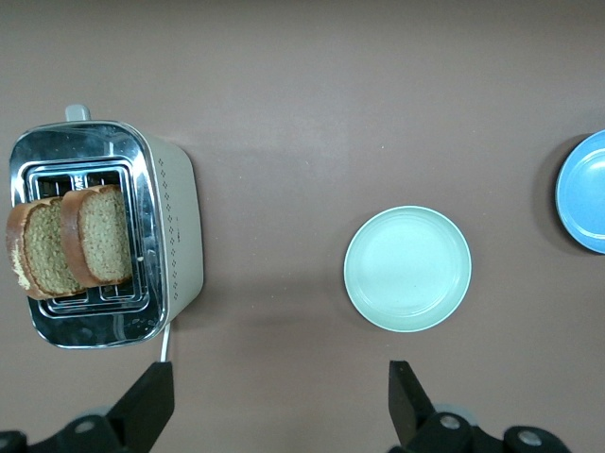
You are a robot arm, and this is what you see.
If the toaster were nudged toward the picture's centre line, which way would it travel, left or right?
Right.
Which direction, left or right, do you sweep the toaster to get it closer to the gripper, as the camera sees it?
Right.
